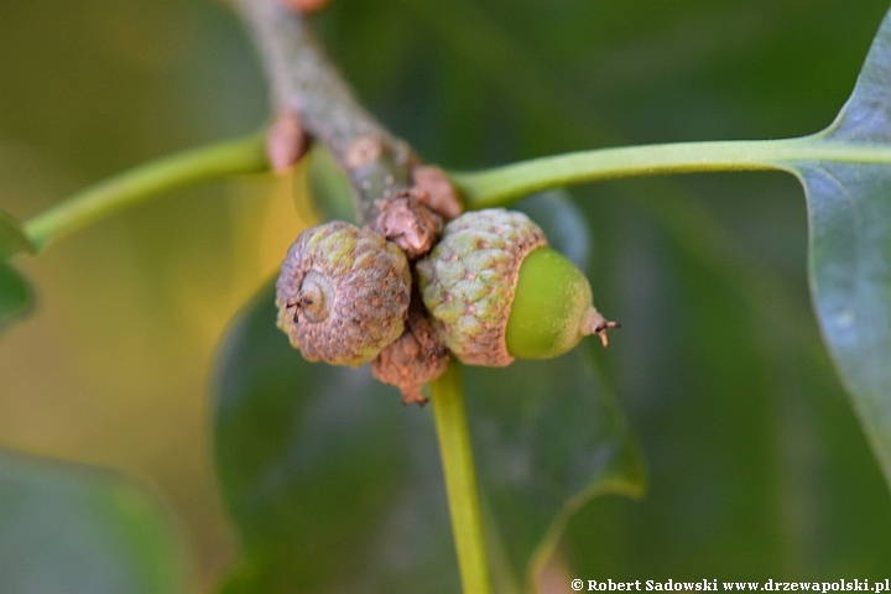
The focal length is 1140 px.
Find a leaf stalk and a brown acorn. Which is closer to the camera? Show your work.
Leaf stalk: pixel (149, 185), depth ≈ 12.1 cm
Brown acorn: pixel (343, 293), depth ≈ 9.6 cm
Depths: 9.6 < 12.1
Answer: brown acorn
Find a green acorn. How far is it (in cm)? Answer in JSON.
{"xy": [506, 292], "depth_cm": 9.9}
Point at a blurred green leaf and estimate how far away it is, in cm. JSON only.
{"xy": [386, 467], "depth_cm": 14.1}
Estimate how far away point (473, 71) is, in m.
0.170
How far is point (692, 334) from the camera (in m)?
0.167
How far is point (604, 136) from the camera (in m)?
0.169
